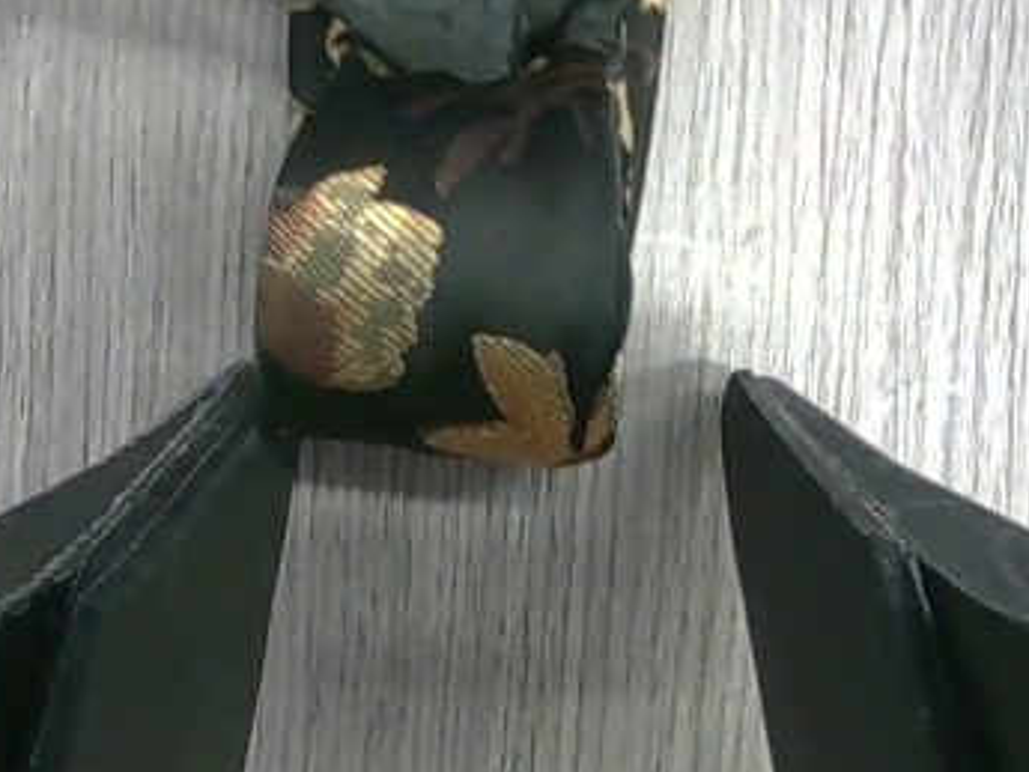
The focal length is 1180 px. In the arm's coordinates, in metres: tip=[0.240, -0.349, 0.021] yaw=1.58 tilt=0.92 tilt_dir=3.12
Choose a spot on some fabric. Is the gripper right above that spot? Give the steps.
Fabric: at (448, 231)
Where the gripper would land: (507, 403)
Gap right in the image ≈ -0.007 m
Gap up in the image ≈ 0.020 m
Image right, in the arm's axes = (cos(yaw), sin(yaw)) = (cos(1.58), sin(1.58)) = (-0.009, 1.000)
Image up, in the arm's axes = (-sin(yaw), cos(yaw)) = (-1.000, -0.009)
Move = gap right · image right + gap up · image up = -0.007 · (-0.009, 1.000) + 0.020 · (-1.000, -0.009) = (-0.020, -0.007) m
Goal = tip + move = (0.240, -0.349) + (-0.020, -0.007) = (0.220, -0.356) m
Length of the move = √((-0.020)² + (-0.007)²) = 0.021 m
Lined up (within 0.02 m)? 0.021 ≥ 0.02, so no
